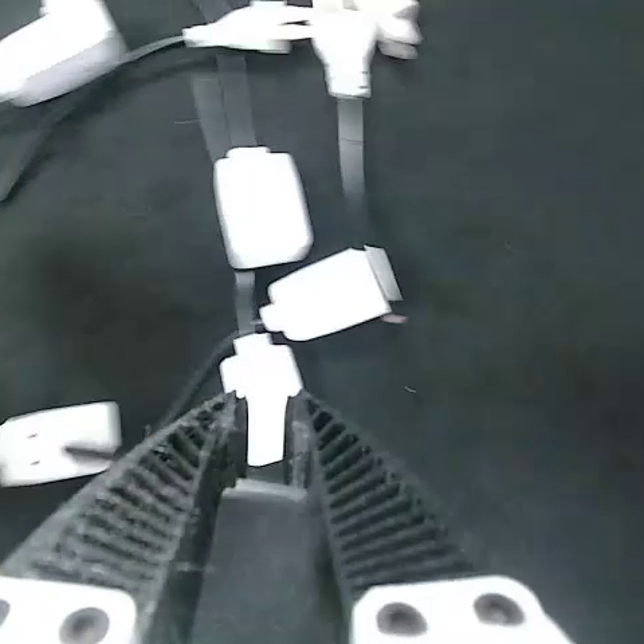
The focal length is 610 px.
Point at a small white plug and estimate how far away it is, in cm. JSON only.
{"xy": [344, 34], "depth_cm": 28.9}
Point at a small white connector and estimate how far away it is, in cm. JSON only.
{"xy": [73, 46], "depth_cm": 28.7}
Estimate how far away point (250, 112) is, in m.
0.294
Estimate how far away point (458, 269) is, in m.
0.284
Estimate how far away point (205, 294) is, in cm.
29.1
